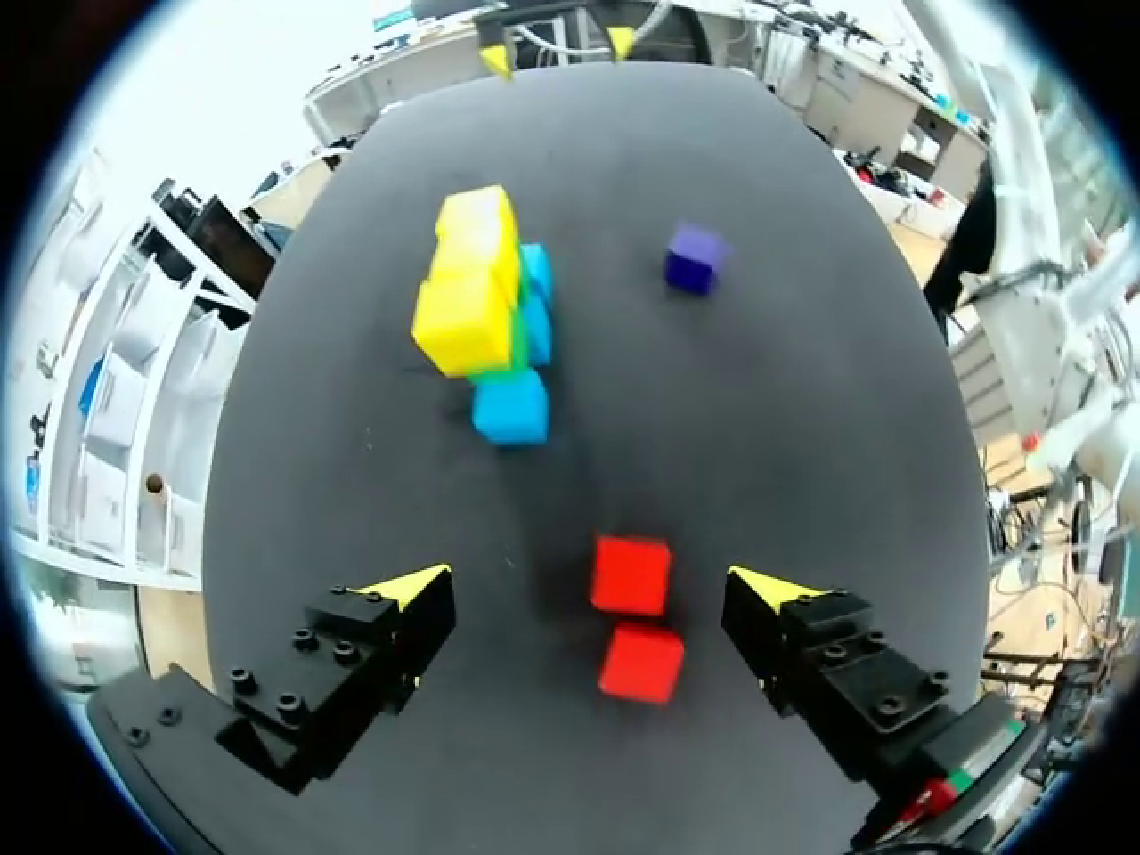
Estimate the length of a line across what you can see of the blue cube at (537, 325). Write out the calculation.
Physical size ≈ 4.2 cm
Edges: (532, 294), (544, 366)
Size in pixels = sqrt((544 - 532)^2 + (366 - 294)^2) = 73 px
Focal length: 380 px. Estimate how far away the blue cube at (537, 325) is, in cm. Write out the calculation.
Depth = focal length * physical size / size in pixels = 380 * 4.2 / 73 = 21.9 cm
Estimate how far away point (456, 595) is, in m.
0.183
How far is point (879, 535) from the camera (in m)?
0.172
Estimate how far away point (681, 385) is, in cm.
21.0
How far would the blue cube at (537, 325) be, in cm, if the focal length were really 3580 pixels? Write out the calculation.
Depth = focal length * physical size / size in pixels = 3580 * 4.2 / 73 = 206.0 cm
